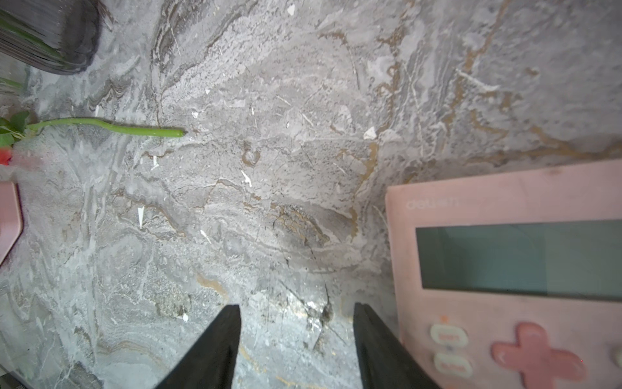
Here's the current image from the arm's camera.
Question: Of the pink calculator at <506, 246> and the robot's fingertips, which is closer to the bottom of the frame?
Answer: The robot's fingertips

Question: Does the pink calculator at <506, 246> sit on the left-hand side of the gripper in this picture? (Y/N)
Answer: N

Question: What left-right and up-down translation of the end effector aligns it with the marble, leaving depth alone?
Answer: Right: 7.8 cm / up: 8.4 cm

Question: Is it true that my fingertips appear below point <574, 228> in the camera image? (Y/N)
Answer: Y

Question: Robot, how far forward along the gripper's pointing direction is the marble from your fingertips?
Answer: Around 4.0 cm

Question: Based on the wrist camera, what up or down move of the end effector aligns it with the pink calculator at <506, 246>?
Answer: Up: 3.7 cm

